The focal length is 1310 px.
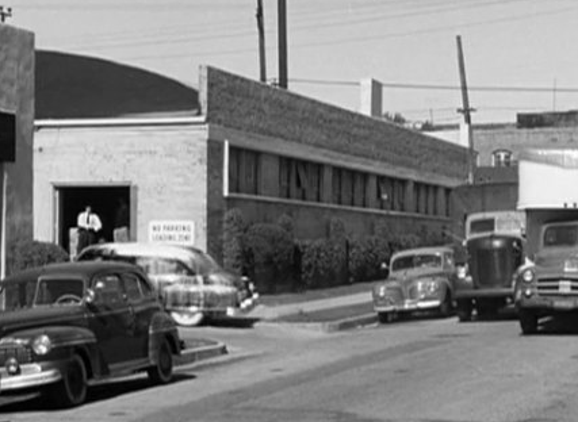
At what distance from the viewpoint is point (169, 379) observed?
18428 millimetres

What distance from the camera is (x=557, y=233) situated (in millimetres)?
25699

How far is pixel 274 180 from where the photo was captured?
38245 millimetres

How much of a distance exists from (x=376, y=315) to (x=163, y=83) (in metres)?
9.11

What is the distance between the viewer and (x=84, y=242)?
32319mm

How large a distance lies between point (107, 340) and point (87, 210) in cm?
1598

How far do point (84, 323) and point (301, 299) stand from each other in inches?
787

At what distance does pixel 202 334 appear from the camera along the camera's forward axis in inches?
1018

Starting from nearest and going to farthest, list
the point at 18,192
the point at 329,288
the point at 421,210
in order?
the point at 18,192 < the point at 329,288 < the point at 421,210

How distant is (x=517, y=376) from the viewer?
17.4 meters

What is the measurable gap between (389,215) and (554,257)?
80.3 feet

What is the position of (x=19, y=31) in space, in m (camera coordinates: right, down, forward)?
(-5.04, -3.35, 24.80)

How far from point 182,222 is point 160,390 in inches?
614

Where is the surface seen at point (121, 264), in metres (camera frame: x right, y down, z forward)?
(-2.28, 0.73, 17.83)

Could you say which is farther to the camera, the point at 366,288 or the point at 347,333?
the point at 366,288

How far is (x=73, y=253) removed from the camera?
107 feet

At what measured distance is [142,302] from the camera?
58.6 ft

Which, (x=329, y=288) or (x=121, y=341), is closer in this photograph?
(x=121, y=341)

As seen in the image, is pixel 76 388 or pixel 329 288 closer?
pixel 76 388

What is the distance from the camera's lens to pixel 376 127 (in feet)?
159

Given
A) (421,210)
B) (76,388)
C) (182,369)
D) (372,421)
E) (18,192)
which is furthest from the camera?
(421,210)

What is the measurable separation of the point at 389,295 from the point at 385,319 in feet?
2.90

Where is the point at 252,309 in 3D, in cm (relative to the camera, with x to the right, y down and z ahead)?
(-82, 219, 2923)
